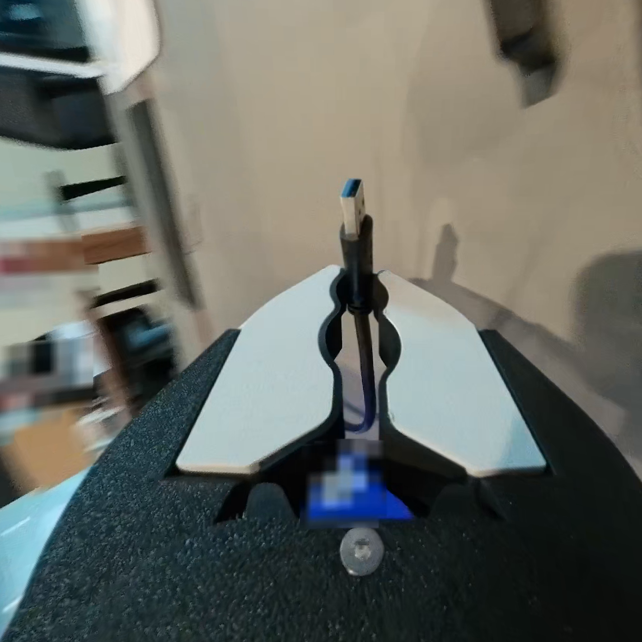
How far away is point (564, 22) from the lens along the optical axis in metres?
0.101

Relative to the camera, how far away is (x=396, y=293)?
0.107 meters

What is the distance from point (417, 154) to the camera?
16.0cm

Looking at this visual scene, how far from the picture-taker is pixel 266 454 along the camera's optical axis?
0.222ft

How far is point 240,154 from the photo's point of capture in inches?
11.31

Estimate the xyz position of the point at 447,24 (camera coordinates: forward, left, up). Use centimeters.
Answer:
(12.9, -4.9, 11.5)

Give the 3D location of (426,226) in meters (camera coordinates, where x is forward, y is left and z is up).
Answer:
(0.170, -0.052, 0.047)

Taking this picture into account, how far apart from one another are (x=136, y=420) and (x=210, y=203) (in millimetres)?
328

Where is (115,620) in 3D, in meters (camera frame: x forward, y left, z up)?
(0.048, 0.023, -0.034)

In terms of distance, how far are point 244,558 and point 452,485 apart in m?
0.033

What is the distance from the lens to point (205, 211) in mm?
381

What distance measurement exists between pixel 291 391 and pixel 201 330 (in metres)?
0.472

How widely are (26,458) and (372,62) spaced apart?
6.698ft

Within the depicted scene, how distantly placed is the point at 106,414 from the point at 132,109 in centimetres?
168.1

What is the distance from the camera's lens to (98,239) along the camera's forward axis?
2265 millimetres

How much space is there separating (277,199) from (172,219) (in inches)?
10.07

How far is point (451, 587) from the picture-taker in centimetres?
4.5

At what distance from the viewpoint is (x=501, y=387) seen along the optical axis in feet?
0.246
